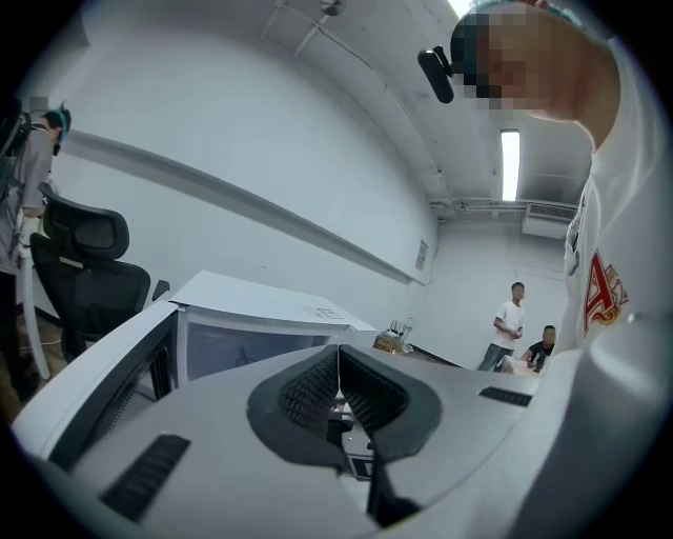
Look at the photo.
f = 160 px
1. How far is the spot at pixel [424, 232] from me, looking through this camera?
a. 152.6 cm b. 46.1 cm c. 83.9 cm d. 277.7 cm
d
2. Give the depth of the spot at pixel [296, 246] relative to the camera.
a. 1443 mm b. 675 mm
a
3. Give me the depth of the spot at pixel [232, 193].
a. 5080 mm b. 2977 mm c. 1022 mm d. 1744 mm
c
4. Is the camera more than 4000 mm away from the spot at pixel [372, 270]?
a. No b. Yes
a
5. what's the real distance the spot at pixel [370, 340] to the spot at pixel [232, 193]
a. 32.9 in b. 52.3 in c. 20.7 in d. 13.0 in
b
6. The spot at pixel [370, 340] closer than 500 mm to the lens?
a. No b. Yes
b
